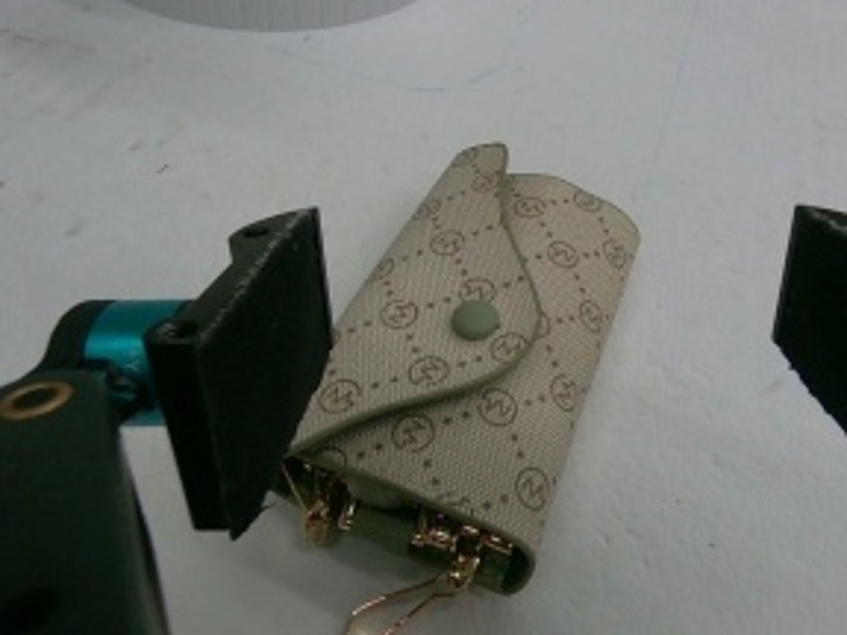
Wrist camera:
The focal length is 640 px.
Give your best guess for how wide the beige patterned key pouch at (422,465) is. Answer in a sentence.
That'd be about 58 mm.
